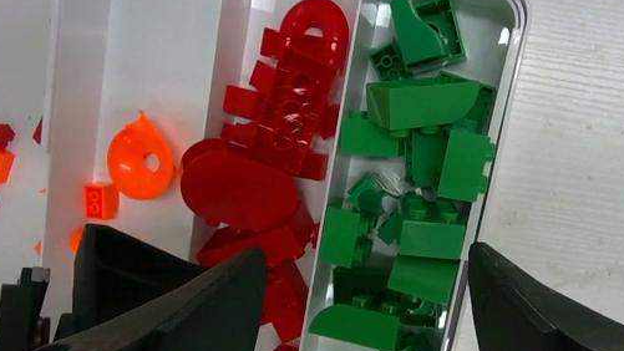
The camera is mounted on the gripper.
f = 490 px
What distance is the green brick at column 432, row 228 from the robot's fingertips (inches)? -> 3.9 inches
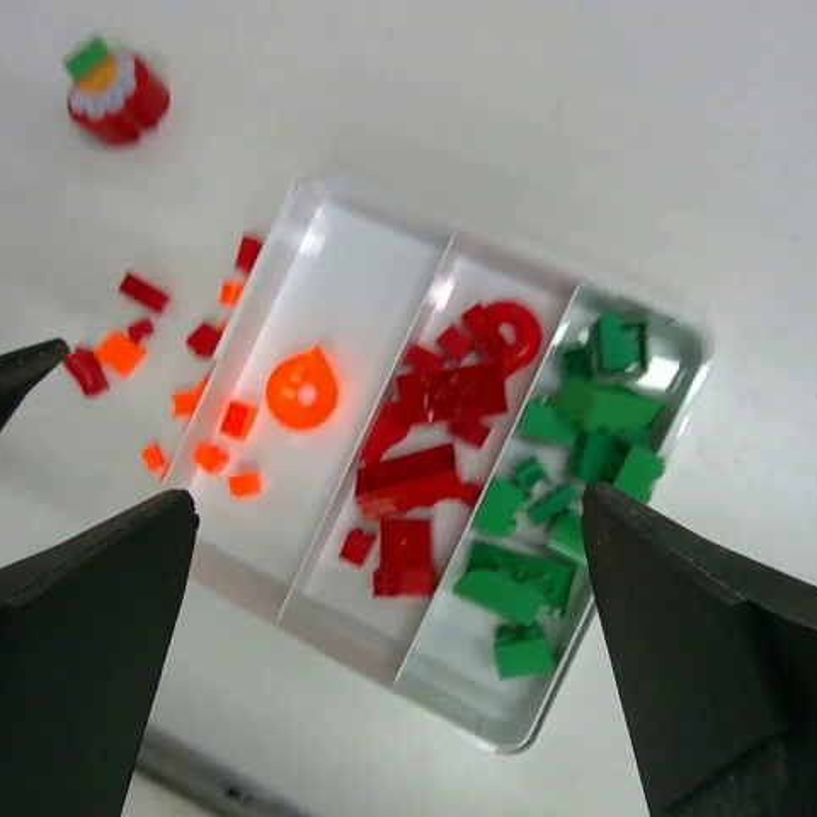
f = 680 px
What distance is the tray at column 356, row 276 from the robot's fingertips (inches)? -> 12.4 inches
